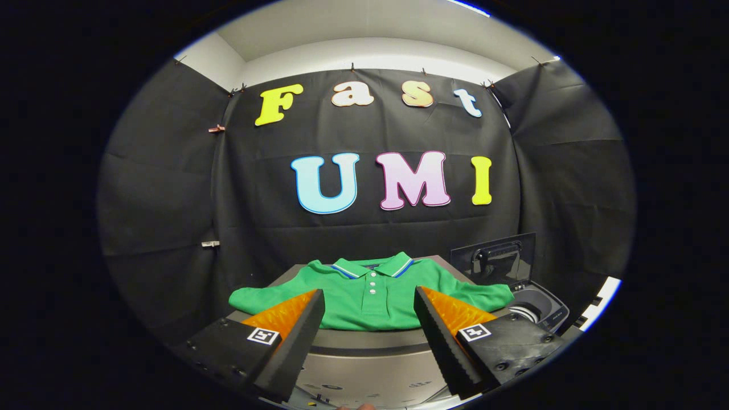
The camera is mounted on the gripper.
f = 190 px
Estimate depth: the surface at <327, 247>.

I'd estimate 85.3 centimetres.

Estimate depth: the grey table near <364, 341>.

I'd estimate 15.2 centimetres.

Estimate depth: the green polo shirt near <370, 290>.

I'd estimate 25.0 centimetres.

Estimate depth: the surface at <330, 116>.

I'd estimate 83.0 centimetres.

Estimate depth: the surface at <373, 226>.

I'd estimate 86.4 centimetres.

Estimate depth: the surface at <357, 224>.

I'd estimate 86.0 centimetres.

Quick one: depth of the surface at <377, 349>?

It's roughly 14.0 centimetres from the lens.

